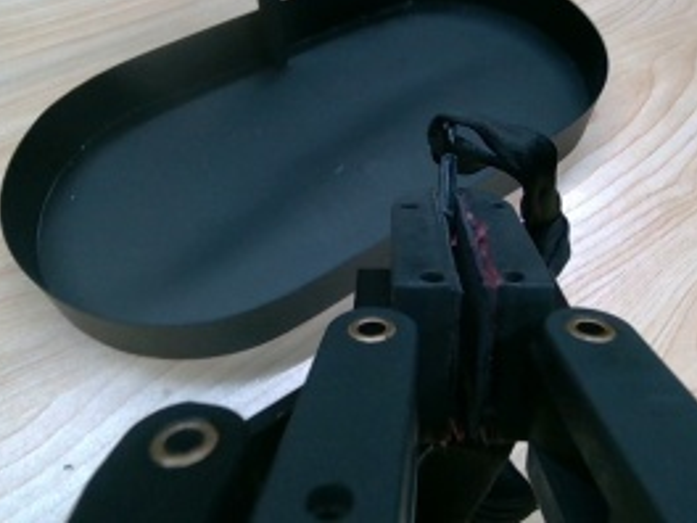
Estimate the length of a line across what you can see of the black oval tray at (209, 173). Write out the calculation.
Actual span ≈ 29.8 cm
Edge pixels: (35, 281), (576, 10)
Apparent span = √((576 − 35)² + (281 − 10)²) = 605 px
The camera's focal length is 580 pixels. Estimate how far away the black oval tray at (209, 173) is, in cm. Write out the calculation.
Distance = focal length × actual span ÷ apparent span = 580 × 29.8 ÷ 605 = 28.6 cm
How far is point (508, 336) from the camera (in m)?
0.079
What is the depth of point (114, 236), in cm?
24.9
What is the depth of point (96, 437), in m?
0.200
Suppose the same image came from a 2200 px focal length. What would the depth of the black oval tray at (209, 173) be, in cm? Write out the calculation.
Distance = focal length × actual span ÷ apparent span = 2200 × 29.8 ÷ 605 = 108.4 cm
